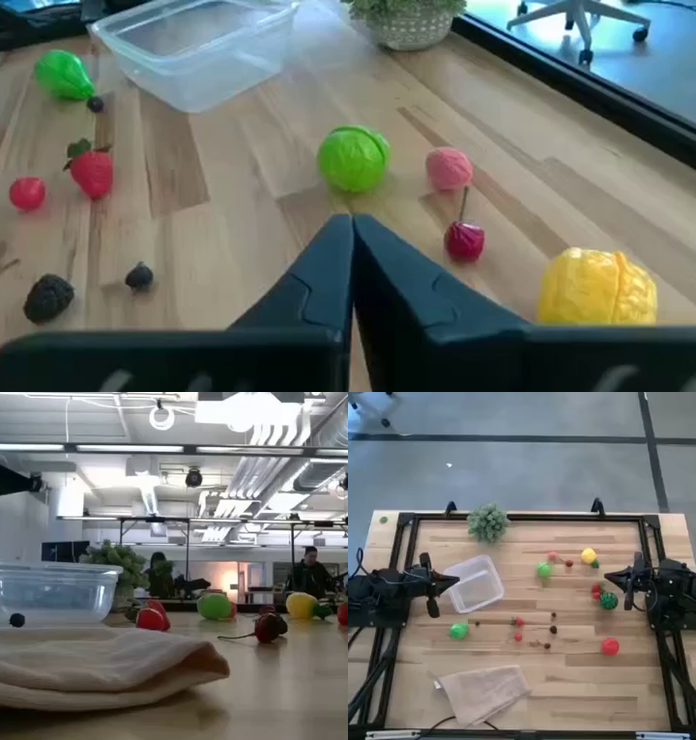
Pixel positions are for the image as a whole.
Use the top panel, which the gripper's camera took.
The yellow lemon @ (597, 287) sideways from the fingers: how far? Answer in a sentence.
The left/right gap between the gripper fingers and the yellow lemon @ (597, 287) measures 117 mm to the right.
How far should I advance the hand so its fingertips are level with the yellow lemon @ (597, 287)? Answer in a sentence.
To be level with the yellow lemon @ (597, 287), the gripper must still advance 76 mm.
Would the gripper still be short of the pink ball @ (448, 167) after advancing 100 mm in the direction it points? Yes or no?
Yes
